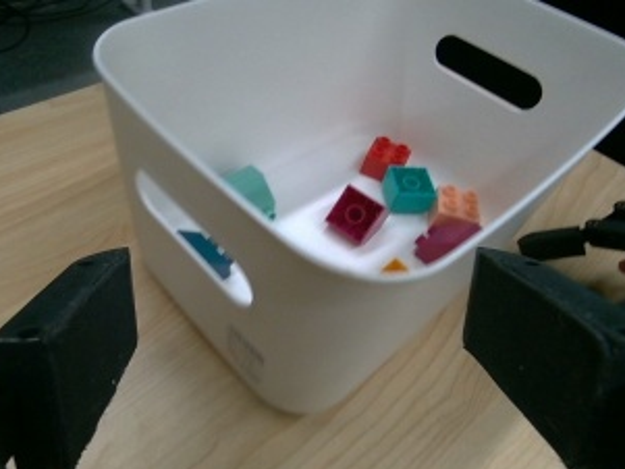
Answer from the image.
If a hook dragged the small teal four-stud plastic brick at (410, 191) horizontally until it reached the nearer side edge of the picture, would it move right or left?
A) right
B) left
A
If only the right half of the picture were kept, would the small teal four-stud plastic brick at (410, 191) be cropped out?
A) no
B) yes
A
